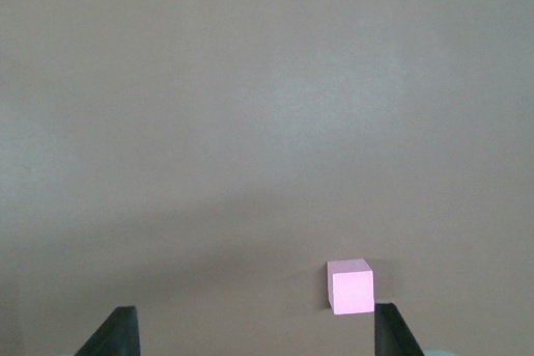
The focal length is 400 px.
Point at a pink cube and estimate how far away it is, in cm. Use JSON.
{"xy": [350, 286], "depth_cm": 58.3}
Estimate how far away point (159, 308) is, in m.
0.635
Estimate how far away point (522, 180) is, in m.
0.642
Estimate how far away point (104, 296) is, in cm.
63.1
